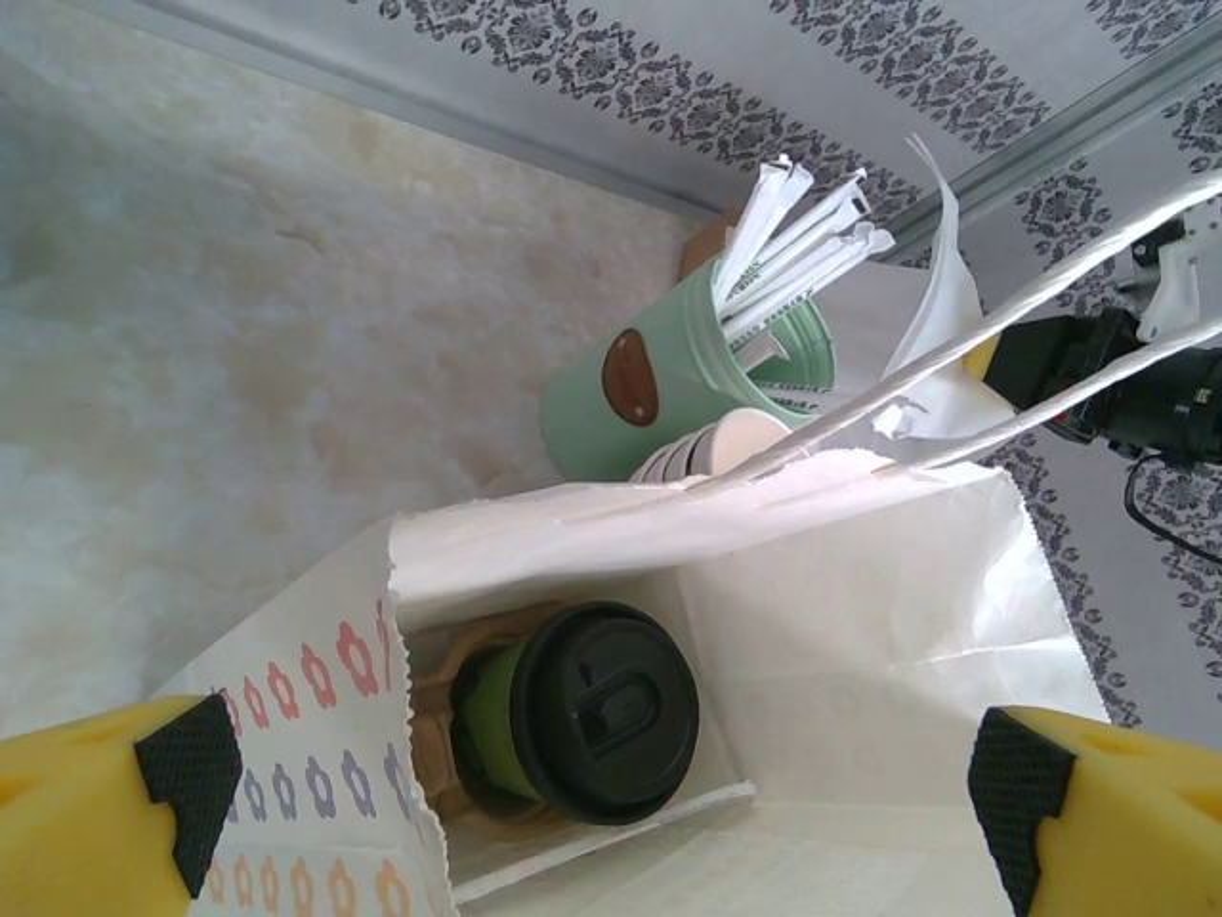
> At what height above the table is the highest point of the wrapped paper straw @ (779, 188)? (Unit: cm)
20.8
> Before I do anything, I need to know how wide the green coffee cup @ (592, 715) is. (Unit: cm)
10.7
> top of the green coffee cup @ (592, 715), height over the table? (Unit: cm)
13.1
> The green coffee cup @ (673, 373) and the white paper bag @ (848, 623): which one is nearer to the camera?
white paper bag
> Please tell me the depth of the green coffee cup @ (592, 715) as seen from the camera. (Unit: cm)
28.9
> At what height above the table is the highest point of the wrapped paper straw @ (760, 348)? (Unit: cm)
18.6
